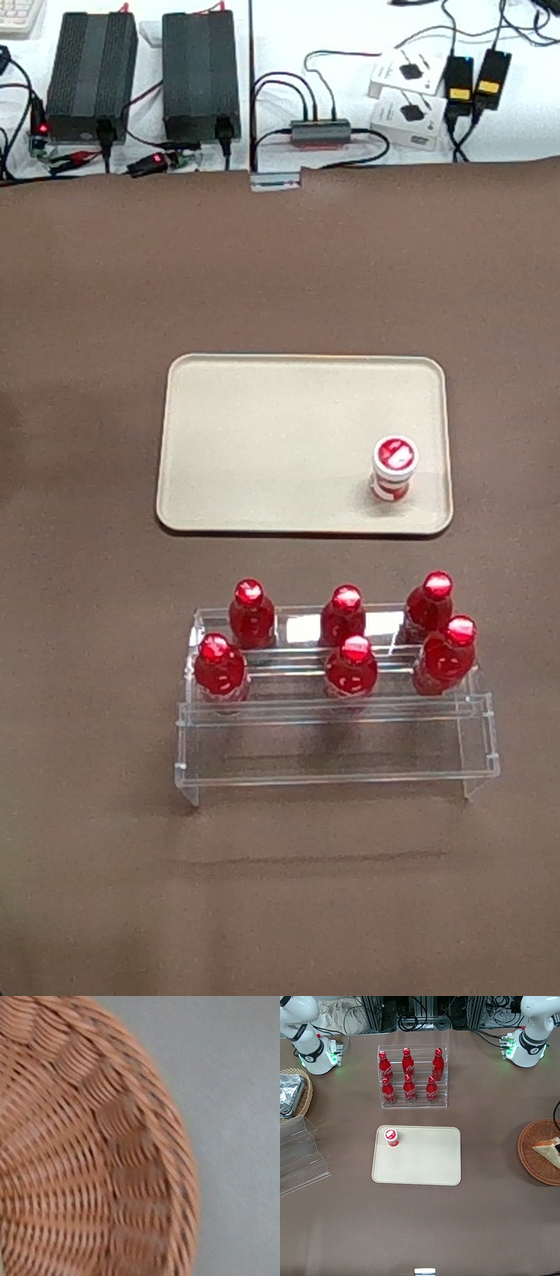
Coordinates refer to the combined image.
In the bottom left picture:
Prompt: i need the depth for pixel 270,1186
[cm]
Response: Around 37.5cm.

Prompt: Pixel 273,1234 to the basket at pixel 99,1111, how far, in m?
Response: Around 0.141m.

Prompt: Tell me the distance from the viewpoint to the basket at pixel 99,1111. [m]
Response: Around 0.330m.

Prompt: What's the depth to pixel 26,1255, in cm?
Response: Around 33.6cm.

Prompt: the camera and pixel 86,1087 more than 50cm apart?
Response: No.

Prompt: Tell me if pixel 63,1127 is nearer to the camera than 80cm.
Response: Yes.

